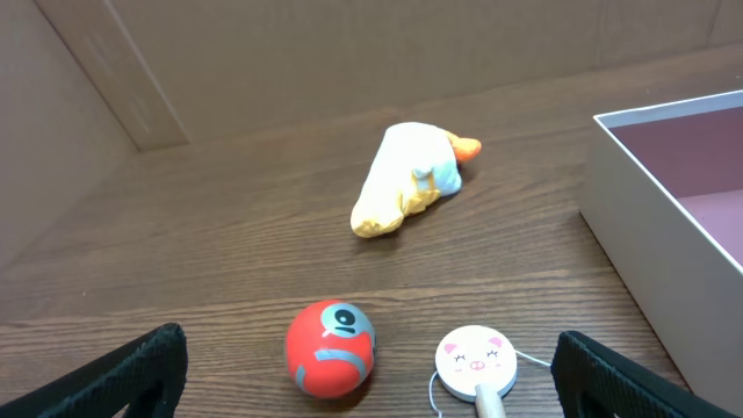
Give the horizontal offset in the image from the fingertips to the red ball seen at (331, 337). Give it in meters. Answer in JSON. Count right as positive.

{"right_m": -0.024}

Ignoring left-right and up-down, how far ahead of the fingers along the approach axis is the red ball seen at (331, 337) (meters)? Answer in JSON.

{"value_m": 0.095}

